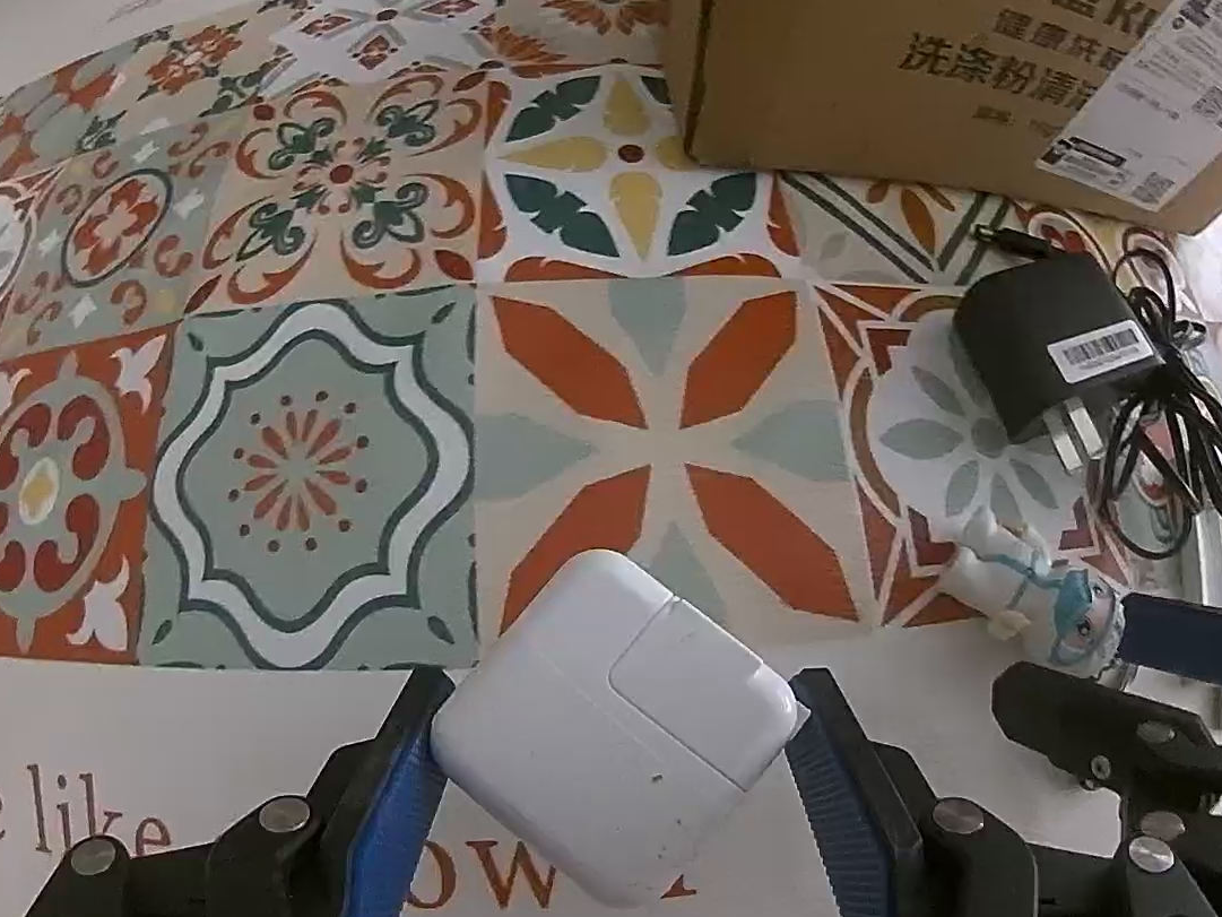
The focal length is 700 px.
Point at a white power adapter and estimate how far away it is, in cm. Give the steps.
Pixel: (612, 729)
Edges: (504, 636), (725, 818)
Size in the image = √((725 − 504)² + (818 − 636)²) = 286 px
Actual size ≈ 4.2 cm
Depth = focal length × actual size ÷ size in the image = 700 × 4.2 ÷ 286 = 10.3 cm
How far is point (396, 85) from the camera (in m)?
0.206
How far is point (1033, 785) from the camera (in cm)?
14.7
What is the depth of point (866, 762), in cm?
8.8
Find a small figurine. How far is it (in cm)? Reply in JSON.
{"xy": [1064, 607], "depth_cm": 13.7}
